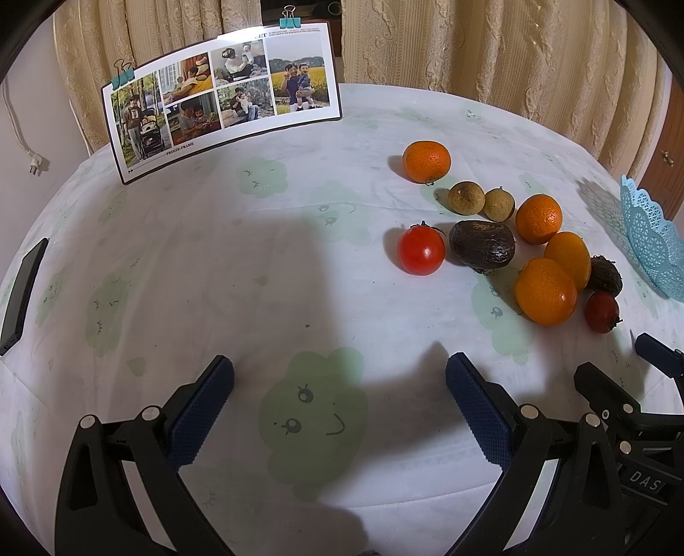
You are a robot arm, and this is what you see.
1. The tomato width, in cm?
It's about 2.7 cm across.
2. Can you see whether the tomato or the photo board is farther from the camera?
It's the photo board.
